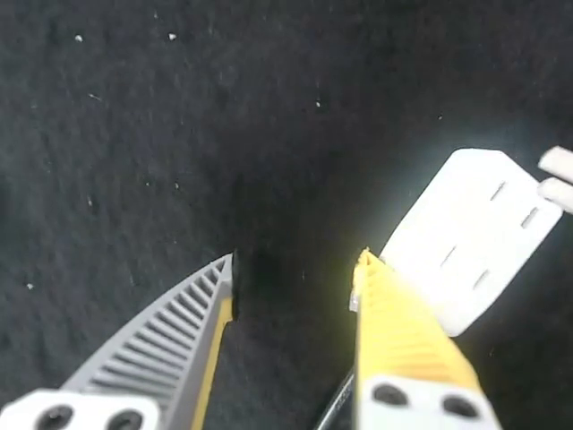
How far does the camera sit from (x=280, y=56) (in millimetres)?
127

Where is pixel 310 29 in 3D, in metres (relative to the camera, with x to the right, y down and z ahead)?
(0.011, -0.056, 0.127)

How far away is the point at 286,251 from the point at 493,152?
0.068 metres

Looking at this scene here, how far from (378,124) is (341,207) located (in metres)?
0.029

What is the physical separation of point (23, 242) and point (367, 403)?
0.112 metres

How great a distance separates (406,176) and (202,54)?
0.075 m

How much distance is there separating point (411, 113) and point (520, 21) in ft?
0.148

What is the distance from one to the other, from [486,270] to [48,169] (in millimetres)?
134

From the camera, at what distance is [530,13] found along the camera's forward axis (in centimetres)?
12.9

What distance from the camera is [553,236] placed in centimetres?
13.4

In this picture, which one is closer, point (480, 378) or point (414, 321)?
point (414, 321)

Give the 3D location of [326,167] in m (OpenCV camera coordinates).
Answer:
(0.016, -0.014, 0.131)

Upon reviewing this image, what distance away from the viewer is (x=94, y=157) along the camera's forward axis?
12.6 cm

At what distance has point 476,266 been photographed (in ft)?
0.388

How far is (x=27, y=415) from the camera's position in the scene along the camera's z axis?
2.63 inches

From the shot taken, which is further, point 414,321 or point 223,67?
point 223,67

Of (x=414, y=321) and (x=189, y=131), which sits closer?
(x=414, y=321)

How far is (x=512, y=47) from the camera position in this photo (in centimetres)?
13.0

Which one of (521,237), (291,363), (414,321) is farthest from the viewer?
(291,363)

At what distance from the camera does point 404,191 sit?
132 millimetres

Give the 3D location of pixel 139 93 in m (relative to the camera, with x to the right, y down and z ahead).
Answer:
(-0.042, -0.036, 0.126)

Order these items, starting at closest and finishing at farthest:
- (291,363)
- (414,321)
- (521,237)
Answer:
(414,321)
(521,237)
(291,363)

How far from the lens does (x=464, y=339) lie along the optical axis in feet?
0.447
